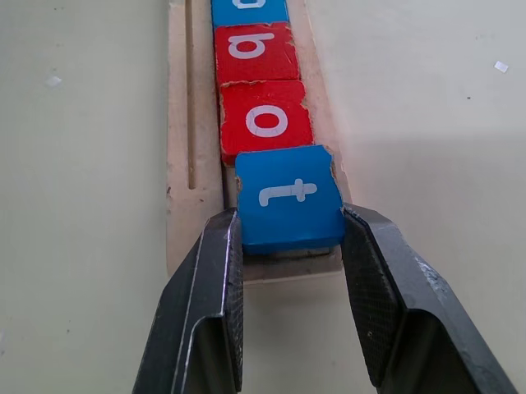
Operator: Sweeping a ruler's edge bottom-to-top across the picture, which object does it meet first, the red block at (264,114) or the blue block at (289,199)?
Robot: The blue block.
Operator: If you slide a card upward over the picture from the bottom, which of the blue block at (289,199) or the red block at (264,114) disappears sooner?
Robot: The blue block.
